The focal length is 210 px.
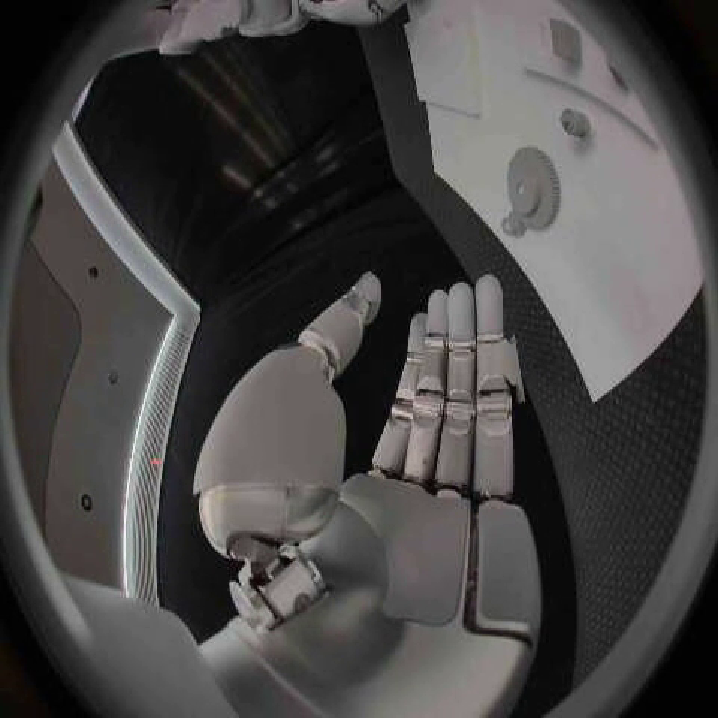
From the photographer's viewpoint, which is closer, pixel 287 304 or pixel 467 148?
pixel 467 148

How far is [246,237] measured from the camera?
1129 mm

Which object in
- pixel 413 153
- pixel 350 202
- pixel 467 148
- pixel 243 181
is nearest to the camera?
pixel 467 148

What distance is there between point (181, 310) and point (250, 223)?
0.85 meters

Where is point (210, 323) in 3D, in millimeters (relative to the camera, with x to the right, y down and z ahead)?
(-1189, -225, 1336)

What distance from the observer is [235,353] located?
1093 mm

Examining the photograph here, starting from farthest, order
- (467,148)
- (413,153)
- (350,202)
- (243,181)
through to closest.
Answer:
(350,202) > (243,181) > (413,153) > (467,148)

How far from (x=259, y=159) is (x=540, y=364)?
1269mm

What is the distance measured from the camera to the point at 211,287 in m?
1.34

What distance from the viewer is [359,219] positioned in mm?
1098

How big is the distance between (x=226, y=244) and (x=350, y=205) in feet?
2.81

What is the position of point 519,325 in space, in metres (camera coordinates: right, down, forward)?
(0.209, -0.036, 0.219)

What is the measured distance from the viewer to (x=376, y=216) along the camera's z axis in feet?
3.48

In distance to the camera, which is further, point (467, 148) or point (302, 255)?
point (302, 255)

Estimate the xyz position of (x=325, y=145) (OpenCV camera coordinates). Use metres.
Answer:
(-0.185, -0.878, 0.817)

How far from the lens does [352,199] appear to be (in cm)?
109.5

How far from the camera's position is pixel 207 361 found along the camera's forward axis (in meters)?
1.19

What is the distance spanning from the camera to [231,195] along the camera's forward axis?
0.89 meters

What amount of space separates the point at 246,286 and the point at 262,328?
17.58 inches

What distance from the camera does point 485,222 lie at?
0.726 ft

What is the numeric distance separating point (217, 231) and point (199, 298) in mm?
606

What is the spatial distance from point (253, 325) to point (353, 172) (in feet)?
3.01
